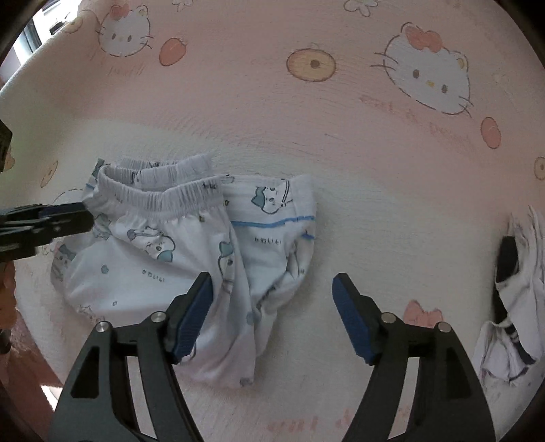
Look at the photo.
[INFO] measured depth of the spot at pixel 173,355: 6cm.
